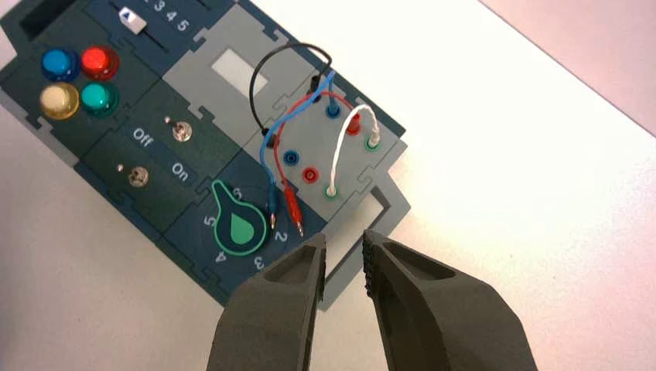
1. How far apart are pixel (596,324) and pixel (575,256) in real space, point to point, in mm?
About 76 mm.
2. How far apart are pixel (25,222) and pixel (376,45) in real space, point to point, in mm?
About 443 mm.
3. How far apart are pixel (173,205) and pixel (127,318) in real space, point to point, in mm?
About 164 mm.
4. Does pixel (376,45) sit beyond the 200 mm mark from the camera?
yes
5. how far away is pixel (173,205) from the camera in this shot
Give it in mm.
Approximately 280 mm.
6. Estimate how far from the lens pixel (575,256) is. Give it in mm.
Close to 375 mm.
7. camera to pixel (596,324) distance pls
Give it in mm.
I'd say 367 mm.
8. How far is pixel (25,222) from me, looking through this camera, in mm?
Looks like 355 mm.
